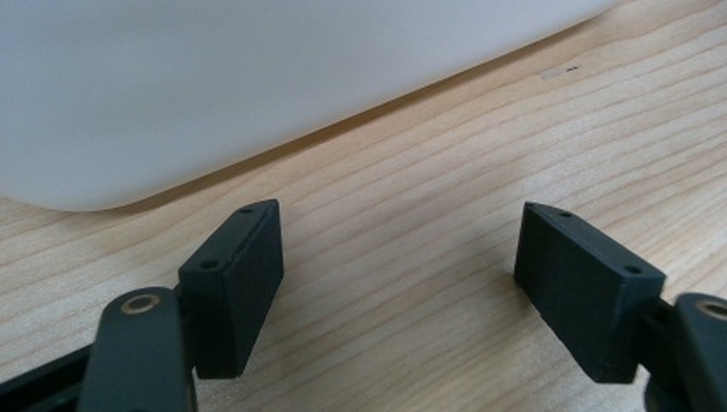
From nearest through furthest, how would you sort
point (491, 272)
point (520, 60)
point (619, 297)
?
point (619, 297)
point (491, 272)
point (520, 60)

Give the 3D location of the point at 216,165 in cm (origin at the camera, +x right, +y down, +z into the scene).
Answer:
(-4.3, -1.2, 10.9)

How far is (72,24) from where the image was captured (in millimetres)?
65

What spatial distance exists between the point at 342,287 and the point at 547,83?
111 millimetres

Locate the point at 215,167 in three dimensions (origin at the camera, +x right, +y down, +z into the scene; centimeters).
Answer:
(-4.3, -1.1, 10.9)

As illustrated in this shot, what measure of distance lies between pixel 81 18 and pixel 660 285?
0.348 feet

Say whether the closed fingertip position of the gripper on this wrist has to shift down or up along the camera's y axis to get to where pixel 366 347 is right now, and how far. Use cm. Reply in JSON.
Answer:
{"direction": "down", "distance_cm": 3.0}

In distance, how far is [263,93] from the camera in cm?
9.7

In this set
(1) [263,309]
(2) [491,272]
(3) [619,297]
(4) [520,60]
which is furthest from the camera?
(4) [520,60]

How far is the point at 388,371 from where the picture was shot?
3.62 inches

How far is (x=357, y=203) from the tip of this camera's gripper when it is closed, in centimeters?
1.4

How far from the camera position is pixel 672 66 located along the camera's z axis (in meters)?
0.146

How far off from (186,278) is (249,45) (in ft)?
0.173

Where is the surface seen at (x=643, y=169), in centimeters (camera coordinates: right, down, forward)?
(9.3, -1.2, 12.2)

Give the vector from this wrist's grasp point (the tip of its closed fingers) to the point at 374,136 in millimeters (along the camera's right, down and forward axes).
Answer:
(-6, -30, 16)

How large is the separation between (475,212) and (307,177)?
0.054m

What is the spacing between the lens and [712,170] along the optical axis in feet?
0.398

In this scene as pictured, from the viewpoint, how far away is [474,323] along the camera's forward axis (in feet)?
0.320

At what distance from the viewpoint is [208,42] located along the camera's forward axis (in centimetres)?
7.8

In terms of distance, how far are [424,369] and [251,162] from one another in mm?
82

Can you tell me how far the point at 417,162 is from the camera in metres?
0.123

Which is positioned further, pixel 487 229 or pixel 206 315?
pixel 487 229

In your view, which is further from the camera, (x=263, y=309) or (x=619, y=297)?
(x=263, y=309)

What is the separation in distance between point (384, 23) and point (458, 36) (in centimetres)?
3.1

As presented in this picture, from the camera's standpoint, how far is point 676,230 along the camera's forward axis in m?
0.111

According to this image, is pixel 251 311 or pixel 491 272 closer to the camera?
pixel 251 311

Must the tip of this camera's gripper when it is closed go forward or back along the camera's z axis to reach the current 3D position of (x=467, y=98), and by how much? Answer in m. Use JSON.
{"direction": "forward", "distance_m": 0.025}
